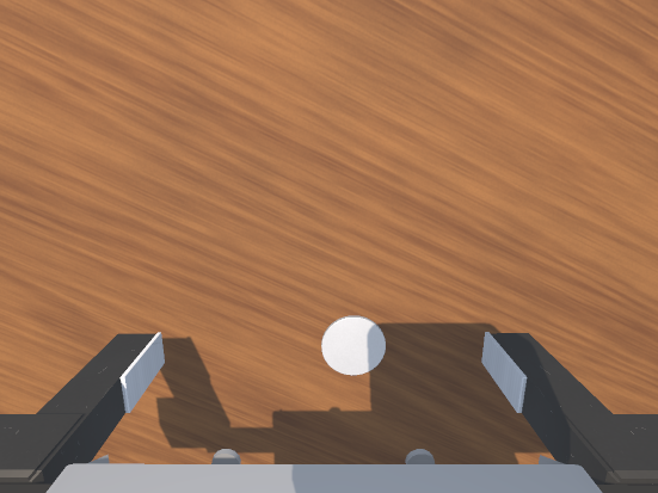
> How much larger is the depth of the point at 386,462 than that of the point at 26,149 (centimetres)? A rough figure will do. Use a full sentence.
How much farther the point at 386,462 is than the point at 26,149 from the camera: 3 cm.
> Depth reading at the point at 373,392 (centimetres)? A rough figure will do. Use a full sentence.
By my estimate, the point at 373,392 is 17 cm from the camera.
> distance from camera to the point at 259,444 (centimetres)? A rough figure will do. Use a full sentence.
Looking through the camera, the point at 259,444 is about 17 cm away.
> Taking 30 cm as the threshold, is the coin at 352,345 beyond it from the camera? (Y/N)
N
